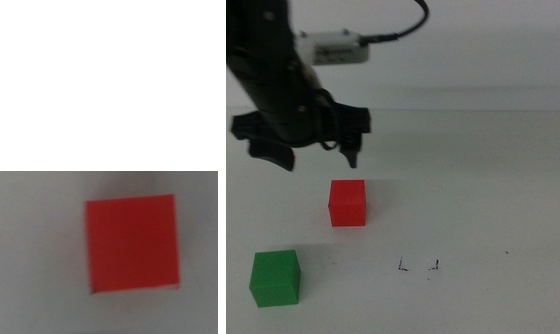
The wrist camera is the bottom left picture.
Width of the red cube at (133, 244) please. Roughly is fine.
Around 5 cm across.
